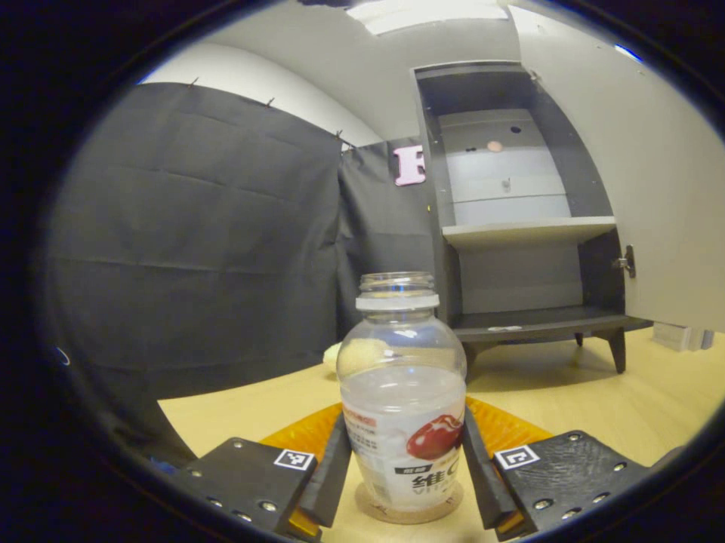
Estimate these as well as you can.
the spot at column 457, row 122 compared to the spot at column 522, row 302, nearer	The spot at column 522, row 302
camera-nearest of the spot at column 501, row 425 and the spot at column 558, row 297	The spot at column 501, row 425
closer: the spot at column 537, row 290 or the spot at column 482, row 116	The spot at column 537, row 290
the spot at column 526, row 307 range from camera	0.556 m
